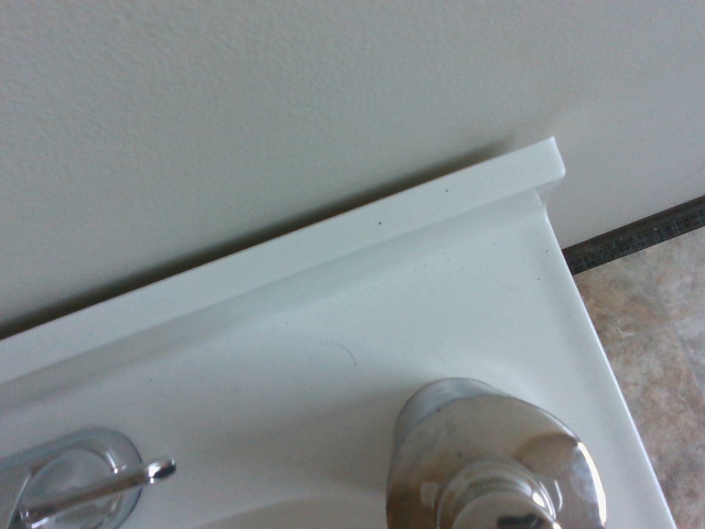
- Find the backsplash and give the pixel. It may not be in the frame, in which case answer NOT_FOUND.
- <332, 249>
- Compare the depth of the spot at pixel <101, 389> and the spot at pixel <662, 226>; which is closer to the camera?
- the spot at pixel <101, 389>
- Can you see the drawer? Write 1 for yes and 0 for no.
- 0
